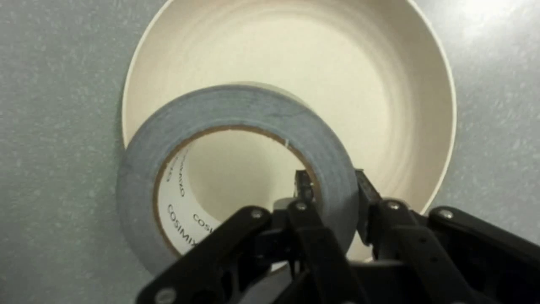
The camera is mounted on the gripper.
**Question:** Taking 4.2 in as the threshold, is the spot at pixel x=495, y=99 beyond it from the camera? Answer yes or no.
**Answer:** yes

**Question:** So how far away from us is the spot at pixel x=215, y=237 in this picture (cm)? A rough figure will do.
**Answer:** about 11 cm

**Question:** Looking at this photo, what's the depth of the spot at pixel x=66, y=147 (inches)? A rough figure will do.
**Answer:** about 11 in

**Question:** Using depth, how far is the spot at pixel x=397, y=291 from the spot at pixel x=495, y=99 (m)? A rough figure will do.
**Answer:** about 0.24 m

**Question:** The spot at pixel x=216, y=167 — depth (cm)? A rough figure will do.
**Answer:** about 28 cm

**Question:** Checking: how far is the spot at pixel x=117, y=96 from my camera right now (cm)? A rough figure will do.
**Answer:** about 27 cm

